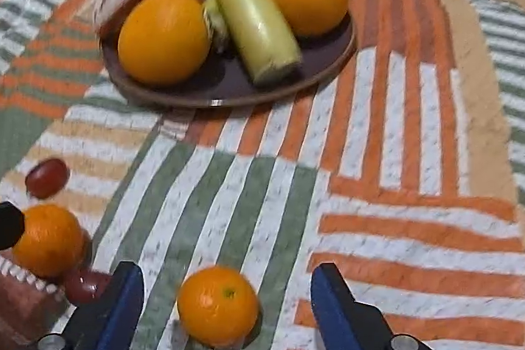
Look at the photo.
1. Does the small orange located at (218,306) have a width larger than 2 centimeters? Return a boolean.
true
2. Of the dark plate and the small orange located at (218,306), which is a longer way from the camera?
the dark plate
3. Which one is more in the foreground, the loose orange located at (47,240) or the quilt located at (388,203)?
the loose orange
